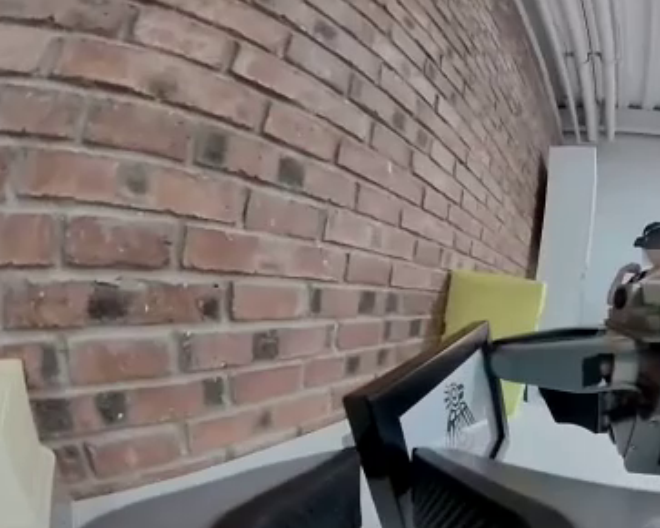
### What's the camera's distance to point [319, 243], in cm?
41.7

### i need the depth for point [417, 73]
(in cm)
52.6

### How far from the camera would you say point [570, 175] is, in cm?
117.2

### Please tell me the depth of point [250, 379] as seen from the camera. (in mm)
353

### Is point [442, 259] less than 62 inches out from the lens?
Yes.

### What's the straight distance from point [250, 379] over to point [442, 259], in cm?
52.1

